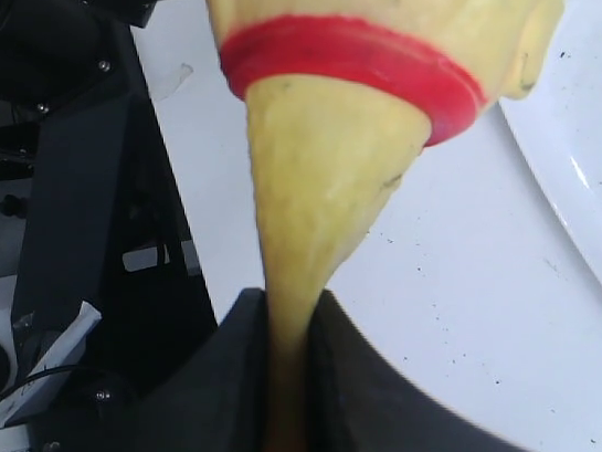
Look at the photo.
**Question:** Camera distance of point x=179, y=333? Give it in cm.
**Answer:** 50.5 centimeters

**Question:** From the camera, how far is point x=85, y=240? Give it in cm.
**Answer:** 44.6 centimeters

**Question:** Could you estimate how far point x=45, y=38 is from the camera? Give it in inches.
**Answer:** 15.1 inches

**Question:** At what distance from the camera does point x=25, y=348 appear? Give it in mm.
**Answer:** 469 millimeters

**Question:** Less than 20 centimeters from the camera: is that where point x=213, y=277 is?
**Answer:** nope

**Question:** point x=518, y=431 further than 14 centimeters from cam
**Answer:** yep

